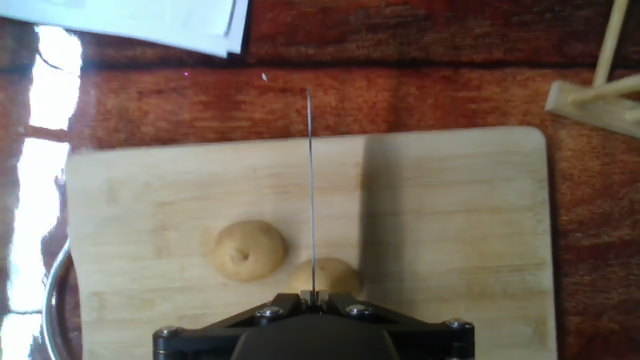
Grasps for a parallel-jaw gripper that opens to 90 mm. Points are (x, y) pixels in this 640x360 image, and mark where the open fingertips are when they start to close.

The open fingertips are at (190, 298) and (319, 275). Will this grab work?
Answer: No

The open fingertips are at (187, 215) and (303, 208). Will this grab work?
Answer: No

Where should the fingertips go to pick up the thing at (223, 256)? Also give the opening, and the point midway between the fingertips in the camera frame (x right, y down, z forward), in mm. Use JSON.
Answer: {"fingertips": [[240, 204], [260, 293]], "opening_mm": 62, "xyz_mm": [-49, 49, 306]}

